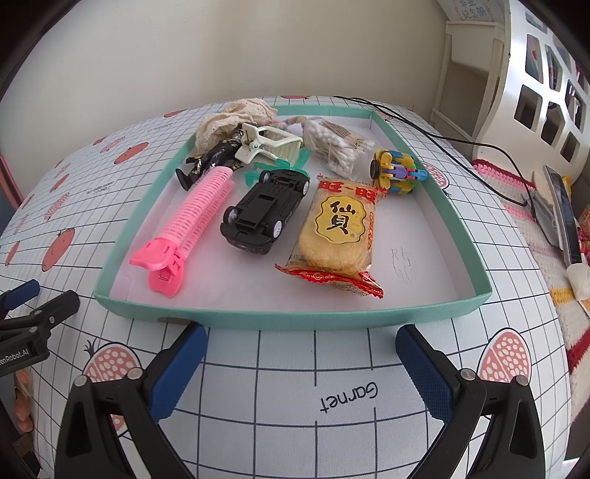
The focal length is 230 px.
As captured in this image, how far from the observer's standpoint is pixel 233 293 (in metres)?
0.119

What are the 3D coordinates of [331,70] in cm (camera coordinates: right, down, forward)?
(7.6, -41.3, 36.8)

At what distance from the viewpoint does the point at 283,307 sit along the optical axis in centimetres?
11.5

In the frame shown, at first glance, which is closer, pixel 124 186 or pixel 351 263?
pixel 351 263

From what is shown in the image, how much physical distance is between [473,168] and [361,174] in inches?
8.03

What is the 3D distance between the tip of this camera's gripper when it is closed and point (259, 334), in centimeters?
3.0

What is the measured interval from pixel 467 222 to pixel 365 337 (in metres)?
0.150

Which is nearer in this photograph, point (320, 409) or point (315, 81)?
point (320, 409)

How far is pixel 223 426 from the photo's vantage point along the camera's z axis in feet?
0.253

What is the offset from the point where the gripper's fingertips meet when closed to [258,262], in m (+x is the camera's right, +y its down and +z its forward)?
(-0.024, -0.034, 0.002)

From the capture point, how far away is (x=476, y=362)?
0.090 metres

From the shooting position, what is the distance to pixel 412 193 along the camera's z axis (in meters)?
0.174

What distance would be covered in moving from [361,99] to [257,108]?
309mm

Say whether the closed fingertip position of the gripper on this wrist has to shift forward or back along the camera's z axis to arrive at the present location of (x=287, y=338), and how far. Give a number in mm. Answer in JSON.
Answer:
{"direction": "back", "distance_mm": 24}

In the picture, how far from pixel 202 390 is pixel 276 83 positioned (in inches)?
22.16

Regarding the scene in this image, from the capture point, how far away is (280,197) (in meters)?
0.129

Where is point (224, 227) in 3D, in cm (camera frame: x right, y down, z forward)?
(-4.0, -1.7, 11.8)

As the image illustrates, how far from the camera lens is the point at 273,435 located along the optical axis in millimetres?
76

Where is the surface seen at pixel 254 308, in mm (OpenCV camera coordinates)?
(-22, 26, 114)

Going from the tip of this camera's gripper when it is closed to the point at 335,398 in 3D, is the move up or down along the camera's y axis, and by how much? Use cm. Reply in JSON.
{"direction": "down", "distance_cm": 2.7}

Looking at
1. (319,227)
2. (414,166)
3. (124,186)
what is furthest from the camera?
(124,186)

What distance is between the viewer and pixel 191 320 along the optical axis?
0.098m

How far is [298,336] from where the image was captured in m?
0.106

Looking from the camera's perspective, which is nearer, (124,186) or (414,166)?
(414,166)

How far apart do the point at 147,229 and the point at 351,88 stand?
49.5 centimetres

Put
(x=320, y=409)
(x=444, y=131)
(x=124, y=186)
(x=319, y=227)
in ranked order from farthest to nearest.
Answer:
(x=444, y=131), (x=124, y=186), (x=319, y=227), (x=320, y=409)

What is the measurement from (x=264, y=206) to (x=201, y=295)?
0.061 meters
